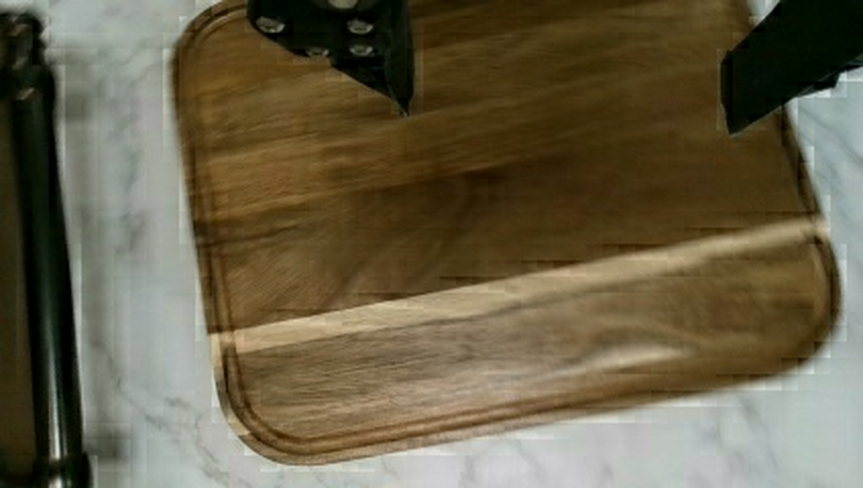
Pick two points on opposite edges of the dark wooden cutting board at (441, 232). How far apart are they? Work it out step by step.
Physical size: about 39.7 cm
Edge pixels: (194, 232), (827, 232)
Apparent size = 827 - 194 = 633 px
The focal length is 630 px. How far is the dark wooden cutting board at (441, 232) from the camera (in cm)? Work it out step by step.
Distance = focal length * physical size / apparent size = 630 * 39.7 / 633 = 39.5 cm
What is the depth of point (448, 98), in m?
0.41
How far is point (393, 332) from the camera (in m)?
0.39
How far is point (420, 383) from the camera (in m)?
0.38
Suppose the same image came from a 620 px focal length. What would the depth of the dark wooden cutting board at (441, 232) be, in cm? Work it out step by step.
Distance = focal length * physical size / apparent size = 620 * 39.7 / 633 = 38.9 cm
